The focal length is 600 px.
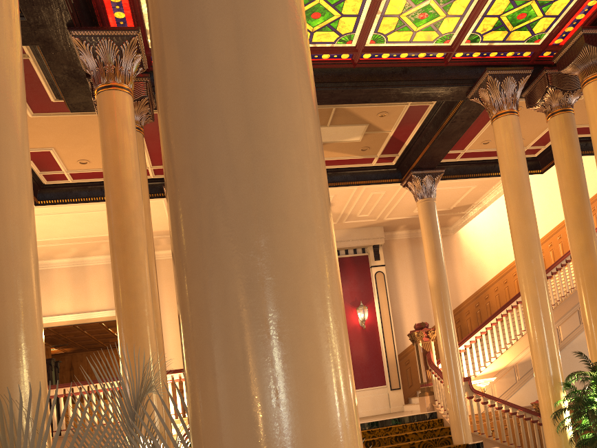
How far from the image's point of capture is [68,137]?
9173 mm

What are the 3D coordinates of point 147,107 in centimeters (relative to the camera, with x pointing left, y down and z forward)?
(172, -129, 738)

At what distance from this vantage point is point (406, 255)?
52.9 feet

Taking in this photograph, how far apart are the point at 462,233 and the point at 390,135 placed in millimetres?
7205

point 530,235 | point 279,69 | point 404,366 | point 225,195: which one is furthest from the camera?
point 404,366

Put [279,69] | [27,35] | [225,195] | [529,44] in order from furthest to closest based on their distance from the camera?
[529,44] → [27,35] → [279,69] → [225,195]

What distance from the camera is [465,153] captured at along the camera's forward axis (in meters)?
11.3

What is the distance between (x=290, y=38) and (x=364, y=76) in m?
7.00

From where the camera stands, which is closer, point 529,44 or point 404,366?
point 529,44

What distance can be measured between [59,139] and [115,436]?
325 inches

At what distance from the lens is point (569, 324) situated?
39.5 feet

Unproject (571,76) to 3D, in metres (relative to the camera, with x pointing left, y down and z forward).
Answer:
(-3.61, -1.94, 8.13)

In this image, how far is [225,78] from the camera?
1259 millimetres

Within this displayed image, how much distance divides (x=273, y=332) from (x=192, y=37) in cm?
62

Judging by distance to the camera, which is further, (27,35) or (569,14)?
(569,14)

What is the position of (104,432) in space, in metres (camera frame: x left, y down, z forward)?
(0.53, 0.57, 1.63)

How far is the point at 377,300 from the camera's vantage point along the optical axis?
1528 centimetres

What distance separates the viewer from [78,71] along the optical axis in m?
7.16

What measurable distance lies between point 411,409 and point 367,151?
6641 millimetres

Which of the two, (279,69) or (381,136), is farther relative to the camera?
(381,136)

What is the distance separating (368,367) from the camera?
14.8m

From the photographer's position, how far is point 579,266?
7.56 meters

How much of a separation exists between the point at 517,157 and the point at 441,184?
17.6 ft
